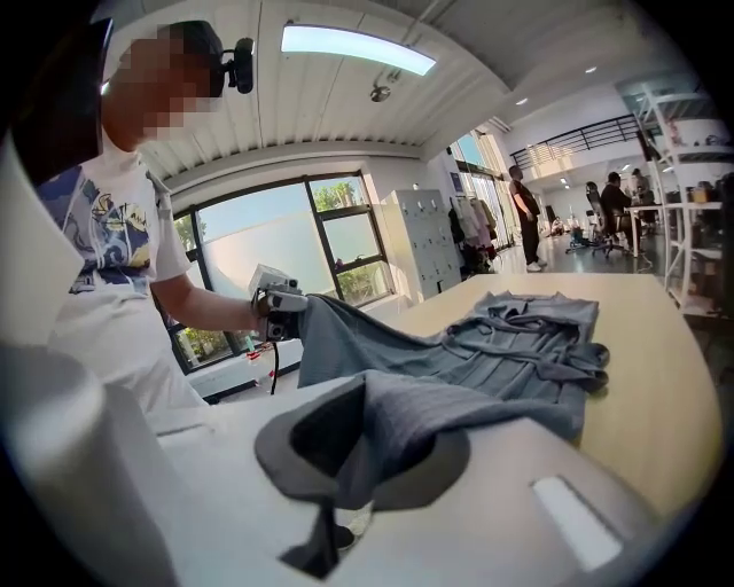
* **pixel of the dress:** (505, 344)
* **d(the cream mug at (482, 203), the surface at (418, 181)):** Not in frame.
